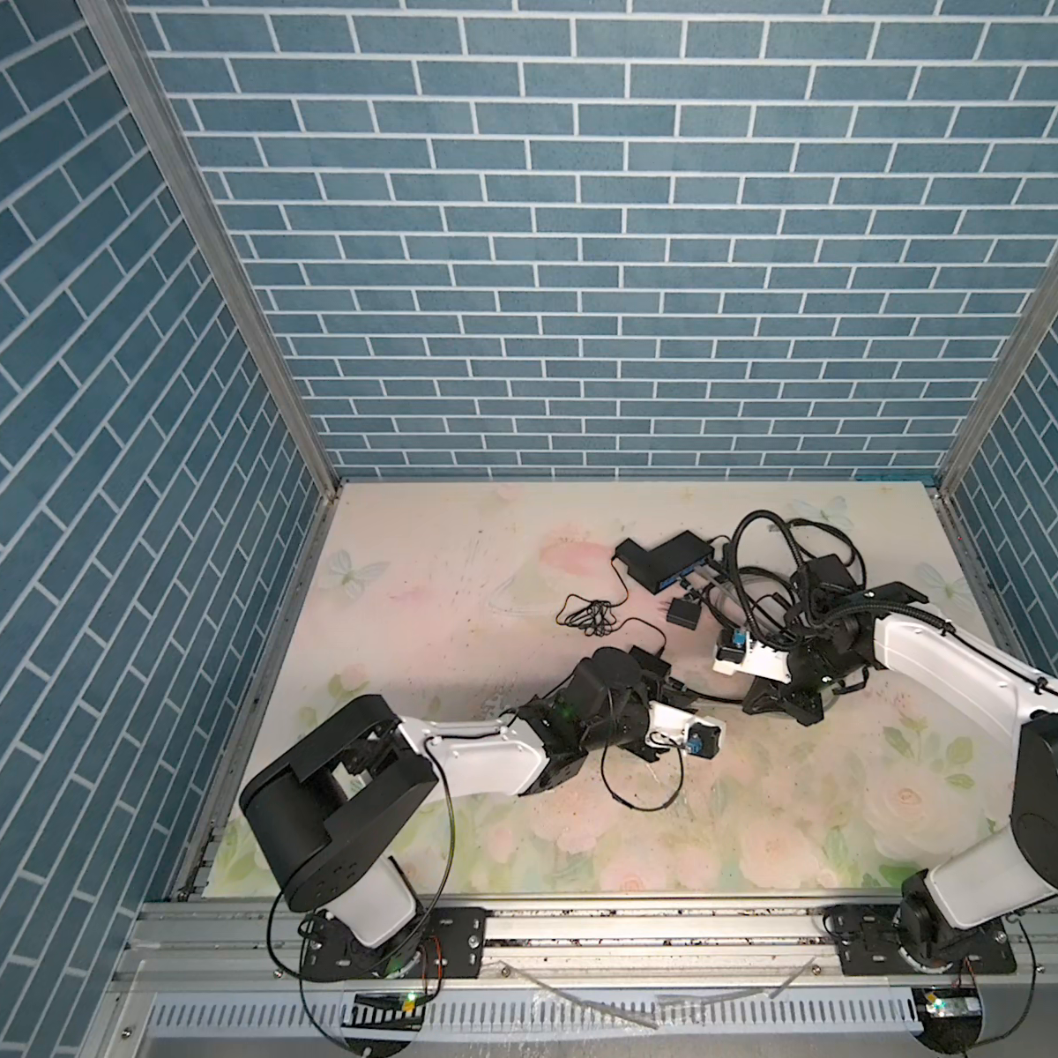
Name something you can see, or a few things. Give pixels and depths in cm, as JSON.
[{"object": "small black power adapter", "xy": [683, 612], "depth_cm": 103.7}, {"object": "aluminium front rail", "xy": [681, 947], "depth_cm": 76.5}]
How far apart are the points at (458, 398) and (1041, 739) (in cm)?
97.0
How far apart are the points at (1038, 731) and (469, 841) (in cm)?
66.0
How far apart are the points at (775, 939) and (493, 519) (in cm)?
77.6
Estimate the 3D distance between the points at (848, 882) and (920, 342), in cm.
81.3
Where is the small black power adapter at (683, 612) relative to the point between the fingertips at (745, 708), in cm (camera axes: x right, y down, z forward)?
-6.1, -10.5, 18.5
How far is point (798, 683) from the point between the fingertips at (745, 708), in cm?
11.0
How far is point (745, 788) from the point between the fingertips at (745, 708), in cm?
11.8
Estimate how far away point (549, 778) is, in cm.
65.0
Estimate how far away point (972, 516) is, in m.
1.22
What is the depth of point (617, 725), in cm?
74.8
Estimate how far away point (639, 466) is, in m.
1.25
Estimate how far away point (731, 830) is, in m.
0.84
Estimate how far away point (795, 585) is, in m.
0.78
